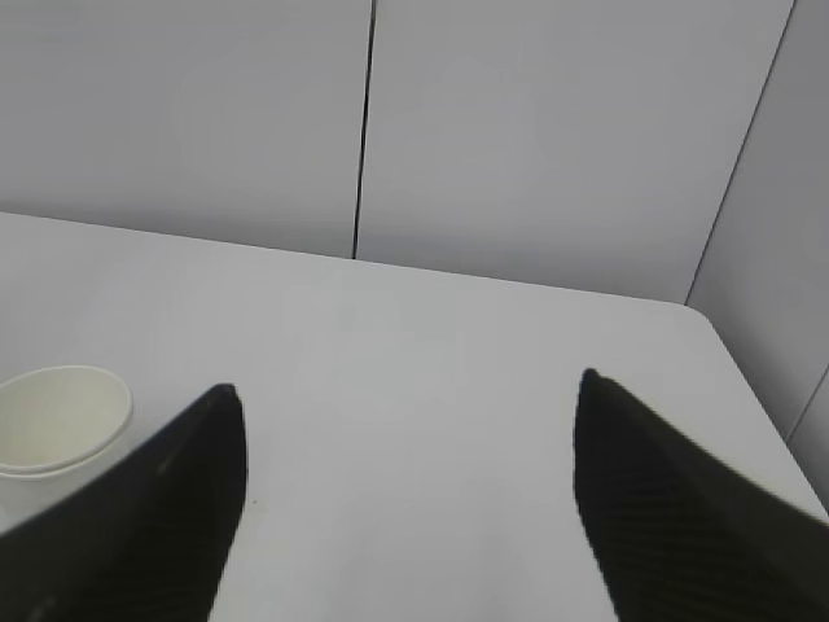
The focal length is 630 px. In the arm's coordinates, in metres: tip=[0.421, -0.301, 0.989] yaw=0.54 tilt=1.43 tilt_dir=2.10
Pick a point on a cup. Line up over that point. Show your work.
Cup: pixel (65, 415)
Going straight down, the gripper lands: below the picture
Error right in the picture ≈ -0.161 m
Error up in the picture ≈ 0.170 m
Picture right, in the arm's axes = (cos(yaw), sin(yaw)) = (cos(0.54), sin(0.54)) = (0.858, 0.514)
Picture up, in the arm's axes = (-sin(yaw), cos(yaw)) = (-0.514, 0.858)
Move = error right × picture right + error up × picture up = -0.161 × (0.858, 0.514) + 0.170 × (-0.514, 0.858) = (-0.226, 0.063) m
Goal = tip + move = (0.421, -0.301) + (-0.226, 0.063) = (0.195, -0.238) m
Distance to move = √((-0.226)² + 0.063²) = 0.235 m
Already lined up (within 0.02 m)? 0.235 ≥ 0.02, so no
